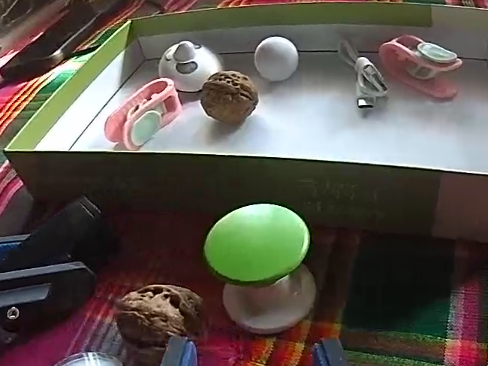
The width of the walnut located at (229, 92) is 2.9 cm.
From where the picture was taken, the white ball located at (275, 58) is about 24.6 cm away.
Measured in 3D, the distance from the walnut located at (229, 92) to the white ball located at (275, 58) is 4.2 cm.
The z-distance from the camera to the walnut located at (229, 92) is 22.5 cm.
